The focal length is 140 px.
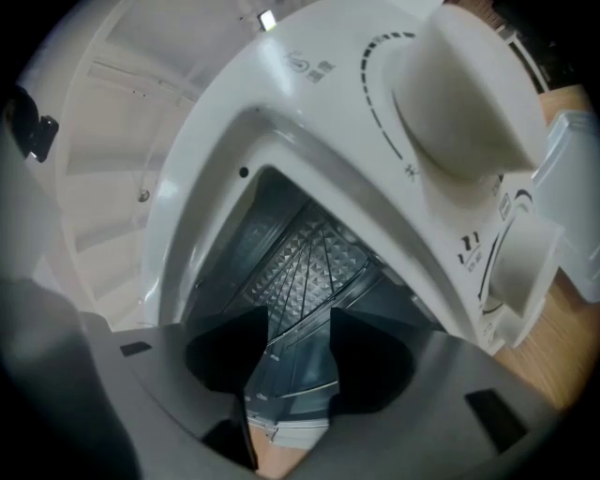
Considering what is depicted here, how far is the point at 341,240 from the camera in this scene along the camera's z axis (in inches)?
11.12

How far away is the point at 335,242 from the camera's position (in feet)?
0.937

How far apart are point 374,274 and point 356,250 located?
0.067m

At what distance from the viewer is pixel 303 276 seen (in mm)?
317

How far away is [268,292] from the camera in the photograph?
0.340 meters

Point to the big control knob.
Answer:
(464, 93)

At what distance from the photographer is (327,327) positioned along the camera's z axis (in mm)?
320

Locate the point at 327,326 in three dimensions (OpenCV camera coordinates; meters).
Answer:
(0.076, 0.226, 0.323)

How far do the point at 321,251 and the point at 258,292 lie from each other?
19.3cm

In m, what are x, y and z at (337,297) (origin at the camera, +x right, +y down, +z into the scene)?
(0.093, 0.142, 0.316)

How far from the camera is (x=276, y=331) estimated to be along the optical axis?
0.340m

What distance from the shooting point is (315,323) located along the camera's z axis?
13.28 inches

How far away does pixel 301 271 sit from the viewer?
0.315m

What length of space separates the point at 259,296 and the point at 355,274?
0.246 meters
